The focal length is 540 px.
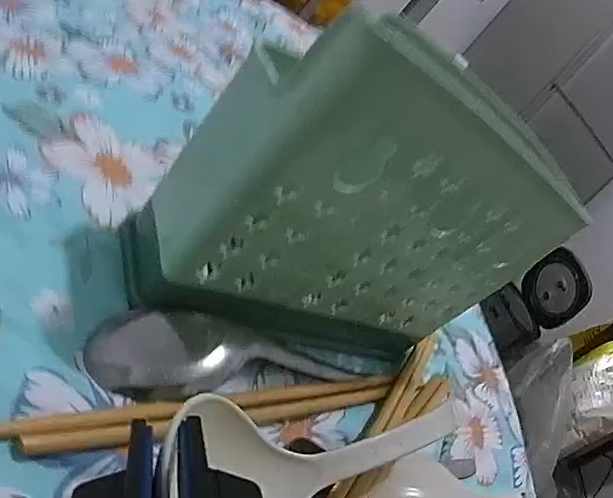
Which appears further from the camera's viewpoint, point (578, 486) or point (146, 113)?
point (578, 486)

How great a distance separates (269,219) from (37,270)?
84mm

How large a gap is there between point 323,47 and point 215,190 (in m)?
0.061

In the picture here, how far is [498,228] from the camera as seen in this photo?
0.239m

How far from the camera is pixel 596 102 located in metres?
1.804

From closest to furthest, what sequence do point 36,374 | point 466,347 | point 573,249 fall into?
point 36,374
point 466,347
point 573,249

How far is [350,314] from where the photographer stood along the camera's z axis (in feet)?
0.848

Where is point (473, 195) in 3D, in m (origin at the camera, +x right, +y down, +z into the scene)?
(0.070, -0.023, 0.215)

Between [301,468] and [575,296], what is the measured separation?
5.967 ft

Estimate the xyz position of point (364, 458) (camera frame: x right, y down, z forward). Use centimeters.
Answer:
(2.1, 6.7, 16.6)

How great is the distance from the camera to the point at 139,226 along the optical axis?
0.215 metres

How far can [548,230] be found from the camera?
0.256 meters

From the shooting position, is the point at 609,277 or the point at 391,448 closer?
the point at 391,448

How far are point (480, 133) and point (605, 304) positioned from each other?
2.185 m

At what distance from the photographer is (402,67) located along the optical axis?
155 millimetres

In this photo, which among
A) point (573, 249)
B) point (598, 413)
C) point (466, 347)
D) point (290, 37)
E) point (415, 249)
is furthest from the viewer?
point (573, 249)

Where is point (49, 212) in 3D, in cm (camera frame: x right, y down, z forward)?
(-10.0, -1.6, 19.3)

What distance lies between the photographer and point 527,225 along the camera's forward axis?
247mm

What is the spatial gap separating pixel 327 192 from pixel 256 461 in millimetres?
93

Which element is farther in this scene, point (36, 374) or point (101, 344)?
point (101, 344)

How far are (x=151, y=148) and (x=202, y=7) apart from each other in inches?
10.67

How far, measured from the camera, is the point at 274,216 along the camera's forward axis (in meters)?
0.190

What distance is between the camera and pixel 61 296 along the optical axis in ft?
0.562
